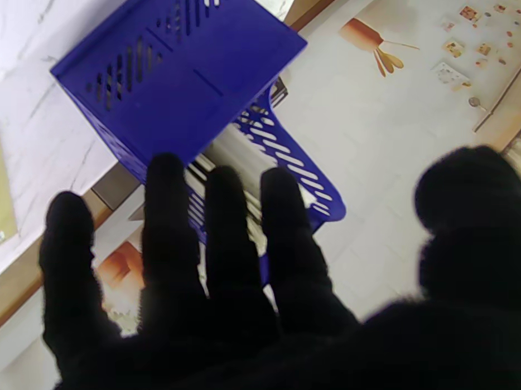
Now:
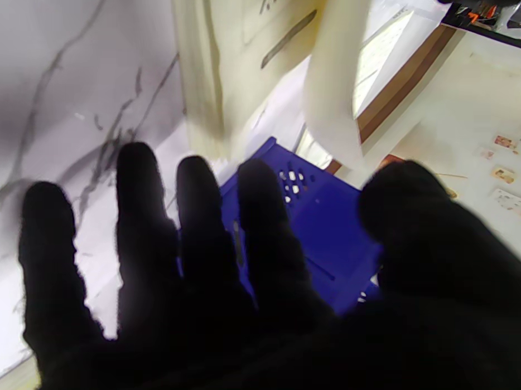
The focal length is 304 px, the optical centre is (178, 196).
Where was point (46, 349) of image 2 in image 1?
on the gripper
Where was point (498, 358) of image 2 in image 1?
on the gripper
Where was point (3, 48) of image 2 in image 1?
out of view
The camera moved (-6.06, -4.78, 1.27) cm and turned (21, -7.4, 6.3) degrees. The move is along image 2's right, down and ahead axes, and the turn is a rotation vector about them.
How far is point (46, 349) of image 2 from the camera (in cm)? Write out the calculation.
Match in image 1: it moves with the camera, so can't triangulate
Estimated depth ~ 8.1 cm
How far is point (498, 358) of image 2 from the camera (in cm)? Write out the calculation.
Match in image 1: it moves with the camera, so can't triangulate
Estimated depth ~ 4.2 cm
